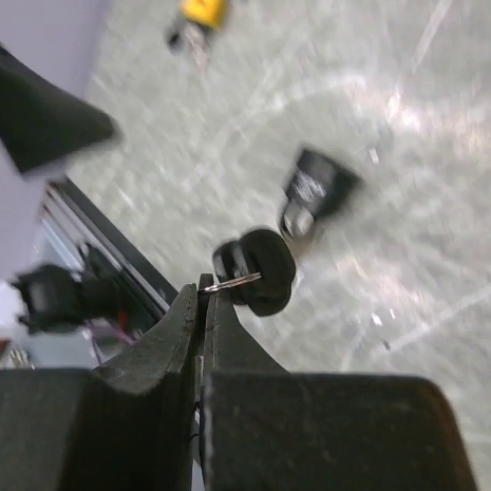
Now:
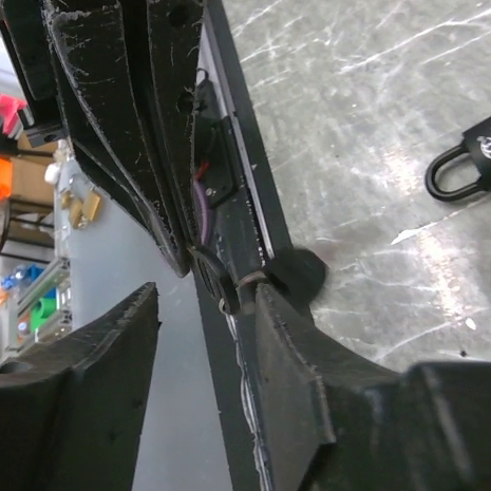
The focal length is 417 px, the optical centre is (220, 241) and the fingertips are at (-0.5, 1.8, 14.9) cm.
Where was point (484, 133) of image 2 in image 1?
[296, 185]
